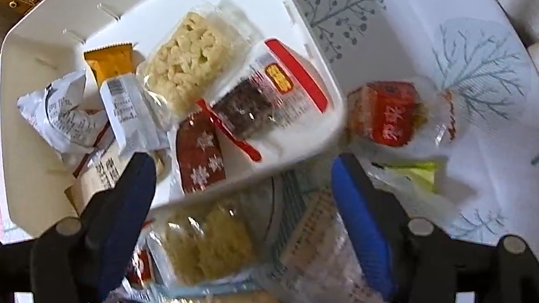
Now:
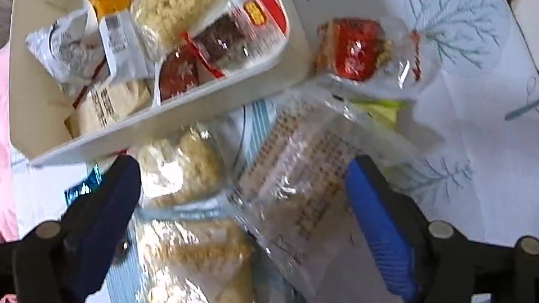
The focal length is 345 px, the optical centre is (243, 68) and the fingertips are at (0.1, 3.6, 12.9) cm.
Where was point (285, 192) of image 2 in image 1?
[335, 267]
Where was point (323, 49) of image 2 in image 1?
[358, 115]
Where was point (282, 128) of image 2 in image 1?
[326, 203]
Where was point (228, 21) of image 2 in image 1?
[250, 87]
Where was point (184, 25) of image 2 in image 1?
[198, 91]
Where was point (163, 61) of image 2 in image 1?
[177, 130]
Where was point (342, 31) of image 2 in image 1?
[380, 97]
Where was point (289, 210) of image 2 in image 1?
[340, 284]
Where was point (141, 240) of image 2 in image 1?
out of view
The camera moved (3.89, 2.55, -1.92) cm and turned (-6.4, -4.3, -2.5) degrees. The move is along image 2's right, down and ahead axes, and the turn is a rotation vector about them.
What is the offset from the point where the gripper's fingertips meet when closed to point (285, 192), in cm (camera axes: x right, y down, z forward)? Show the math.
Match in image 1: (335, 267)
Lens distortion: too large to triangulate
Depth by eye ≈ 20.9 cm
Right of the camera ≈ 2.7 cm
Down from the camera ≈ 7.9 cm
Offset = (right, down, depth) - fingertips = (2.7, 7.9, 20.9) - (0.1, 3.6, 12.9) = (2.6, 4.3, 8.0) cm
Between the fingers? no
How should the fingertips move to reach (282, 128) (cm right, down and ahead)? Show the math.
Match in image 1: (326, 203)
Lens distortion: too large to triangulate
Depth by eye ≈ 22.6 cm
Right of the camera = (x - centre x) · depth / focal length = (282 - 243) · 22.6 / 345 = 2.6 cm
Down from the camera = (y - centre y) · depth / focal length = (128 - 68) · 22.6 / 345 = 3.9 cm
Offset = (right, down, depth) - fingertips = (2.6, 3.9, 22.6) - (0.1, 3.6, 12.9) = (2.5, 0.3, 9.7) cm
Between the fingers? no
